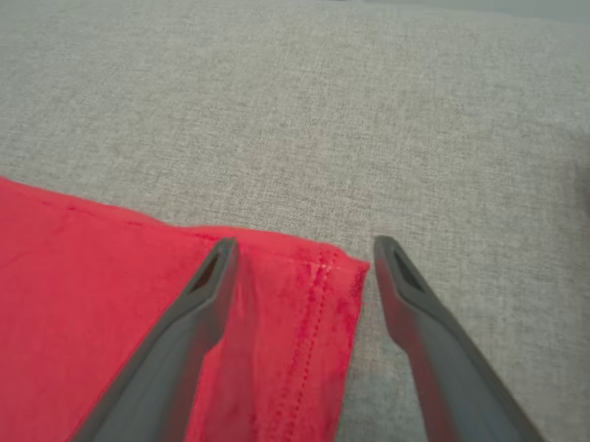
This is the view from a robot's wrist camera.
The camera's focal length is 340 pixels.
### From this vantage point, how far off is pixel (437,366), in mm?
Around 67 mm.

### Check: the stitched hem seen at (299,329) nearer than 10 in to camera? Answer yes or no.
Yes.

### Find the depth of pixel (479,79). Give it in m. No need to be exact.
Around 0.17 m.

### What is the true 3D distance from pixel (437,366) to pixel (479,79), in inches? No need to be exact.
Around 6 in.

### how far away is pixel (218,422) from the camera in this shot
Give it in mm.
Around 105 mm.

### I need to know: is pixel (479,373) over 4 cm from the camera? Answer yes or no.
Yes.

